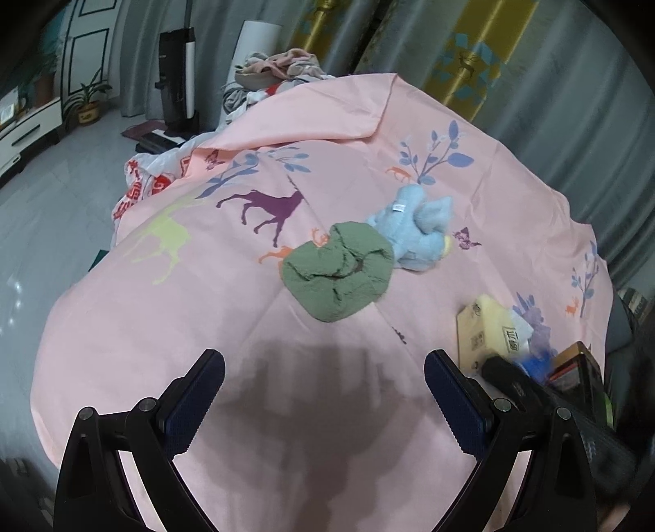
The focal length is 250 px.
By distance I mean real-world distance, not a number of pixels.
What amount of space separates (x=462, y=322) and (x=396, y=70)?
0.952 metres

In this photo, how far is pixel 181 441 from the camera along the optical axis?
62mm

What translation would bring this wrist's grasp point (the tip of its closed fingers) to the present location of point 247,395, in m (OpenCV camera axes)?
(-0.054, 0.045, 0.027)

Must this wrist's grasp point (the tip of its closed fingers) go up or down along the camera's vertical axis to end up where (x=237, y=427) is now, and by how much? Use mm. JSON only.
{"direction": "down", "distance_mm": 63}

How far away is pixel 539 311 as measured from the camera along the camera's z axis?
25.2 centimetres

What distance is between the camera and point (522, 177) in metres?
0.455

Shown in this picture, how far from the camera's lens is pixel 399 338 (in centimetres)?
23.0

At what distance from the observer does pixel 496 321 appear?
0.232 metres

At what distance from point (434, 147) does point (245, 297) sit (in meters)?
0.527

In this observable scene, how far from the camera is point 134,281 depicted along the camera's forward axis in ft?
0.556

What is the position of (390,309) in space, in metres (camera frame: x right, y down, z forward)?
(0.069, 0.030, 0.258)

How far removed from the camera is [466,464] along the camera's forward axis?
0.551 ft

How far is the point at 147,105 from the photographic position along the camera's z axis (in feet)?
3.373

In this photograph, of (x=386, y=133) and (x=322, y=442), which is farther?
(x=386, y=133)

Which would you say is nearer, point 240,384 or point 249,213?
point 240,384

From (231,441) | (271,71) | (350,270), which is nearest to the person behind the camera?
(231,441)

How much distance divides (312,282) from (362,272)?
0.163 feet

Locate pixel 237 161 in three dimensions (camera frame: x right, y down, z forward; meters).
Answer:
(-0.139, -0.188, 0.352)

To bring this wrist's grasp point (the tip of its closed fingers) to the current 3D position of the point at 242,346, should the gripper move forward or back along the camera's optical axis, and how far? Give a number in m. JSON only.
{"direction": "forward", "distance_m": 0.047}

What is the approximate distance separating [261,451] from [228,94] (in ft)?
2.393

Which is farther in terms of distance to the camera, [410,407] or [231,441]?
[410,407]

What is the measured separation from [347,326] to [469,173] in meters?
0.495

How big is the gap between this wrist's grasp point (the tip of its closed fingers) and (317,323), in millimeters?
83

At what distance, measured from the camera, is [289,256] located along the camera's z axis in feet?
0.711

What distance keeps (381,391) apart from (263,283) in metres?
0.138

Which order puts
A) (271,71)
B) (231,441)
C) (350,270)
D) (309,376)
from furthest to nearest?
(271,71) > (350,270) > (309,376) > (231,441)

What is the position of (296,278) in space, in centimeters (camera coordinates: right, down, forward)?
(-2.5, -0.2, 21.5)
